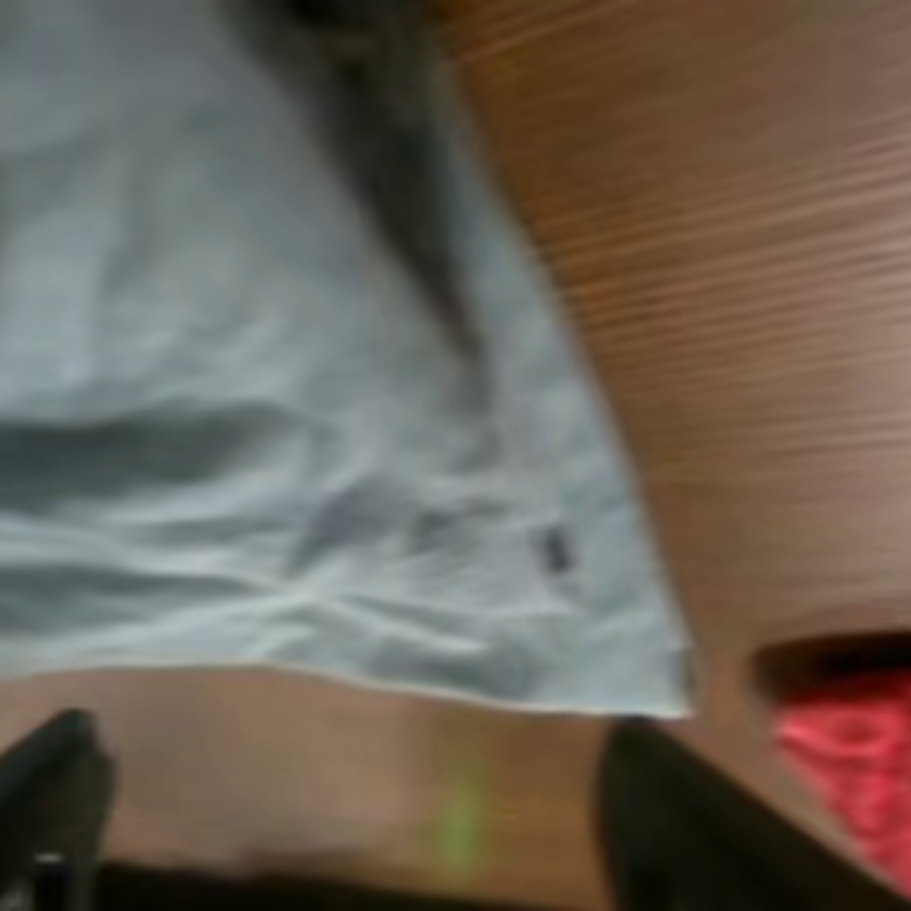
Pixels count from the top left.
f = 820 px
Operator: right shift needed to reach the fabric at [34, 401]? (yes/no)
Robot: no
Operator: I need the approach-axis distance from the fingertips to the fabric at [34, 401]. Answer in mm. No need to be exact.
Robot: roughly 73 mm
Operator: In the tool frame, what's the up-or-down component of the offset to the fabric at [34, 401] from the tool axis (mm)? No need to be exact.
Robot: up: 16 mm
